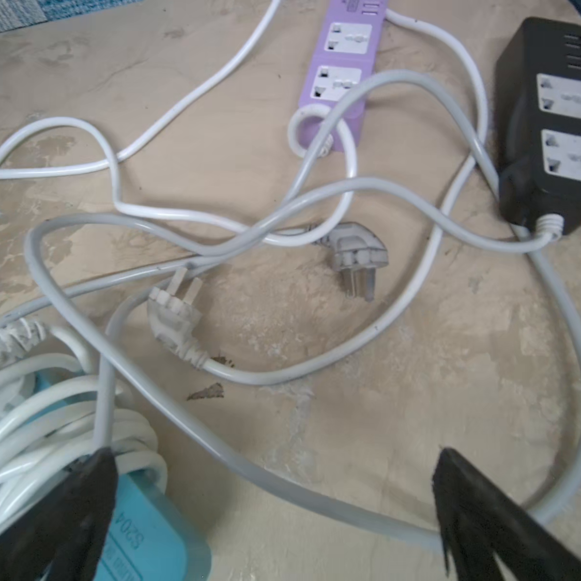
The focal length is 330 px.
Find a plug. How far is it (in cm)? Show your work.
Pixel: (360, 252)
Edges: (340, 224), (374, 286)
Size in the image = sqrt((374 - 340)^2 + (286 - 224)^2) = 71 px
True size ≈ 4.2 cm
Depth = focal length * true size / size in the image = 330 * 4.2 / 71 = 19.5 cm
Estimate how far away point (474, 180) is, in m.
0.244
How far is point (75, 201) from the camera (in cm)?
27.3
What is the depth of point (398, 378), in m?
0.198
